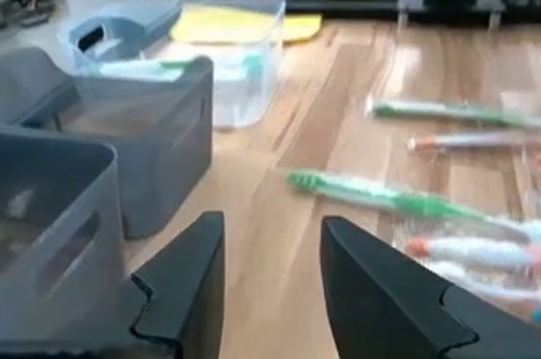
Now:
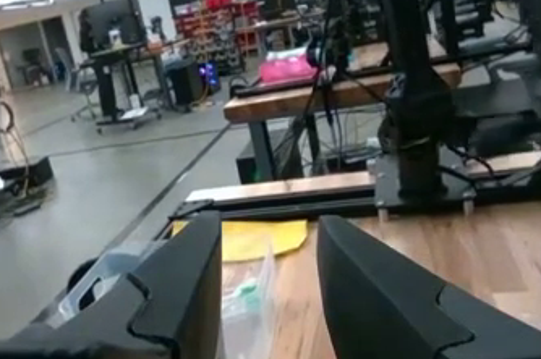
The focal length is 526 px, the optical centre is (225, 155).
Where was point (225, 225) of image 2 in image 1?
[238, 10]
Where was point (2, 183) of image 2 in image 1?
out of view
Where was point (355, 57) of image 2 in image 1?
out of view
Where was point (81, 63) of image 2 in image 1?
out of view
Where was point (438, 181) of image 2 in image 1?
out of view
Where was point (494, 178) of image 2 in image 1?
out of view
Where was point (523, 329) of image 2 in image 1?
on the gripper
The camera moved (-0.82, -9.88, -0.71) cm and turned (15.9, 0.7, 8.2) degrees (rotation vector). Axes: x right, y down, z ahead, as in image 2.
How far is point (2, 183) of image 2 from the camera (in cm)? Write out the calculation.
In image 1: out of view, so can't triangulate
Depth ≈ 480.3 cm
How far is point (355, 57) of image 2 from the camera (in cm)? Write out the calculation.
In image 1: out of view, so can't triangulate
Depth ≈ 225.4 cm
